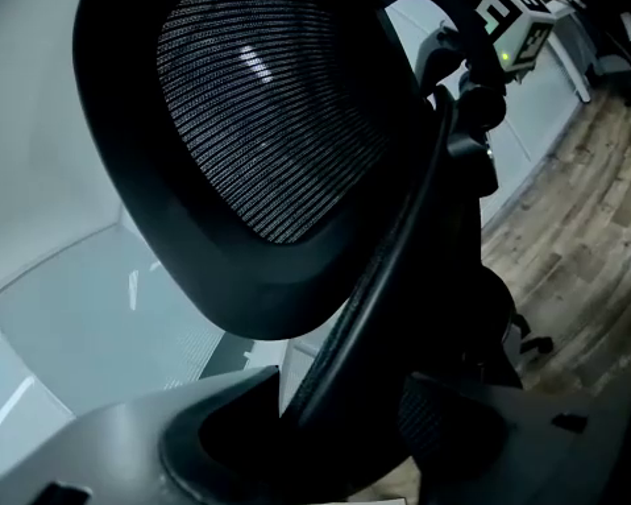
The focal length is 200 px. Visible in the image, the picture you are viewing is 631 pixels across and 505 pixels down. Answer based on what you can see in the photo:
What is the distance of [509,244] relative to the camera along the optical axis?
0.87 meters

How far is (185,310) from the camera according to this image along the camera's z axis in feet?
4.25

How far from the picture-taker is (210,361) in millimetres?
1111

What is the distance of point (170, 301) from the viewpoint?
1.27 m

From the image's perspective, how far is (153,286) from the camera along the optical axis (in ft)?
4.09

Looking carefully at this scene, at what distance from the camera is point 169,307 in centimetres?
122.1

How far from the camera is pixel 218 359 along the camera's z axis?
3.808ft

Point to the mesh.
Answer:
[268, 131]
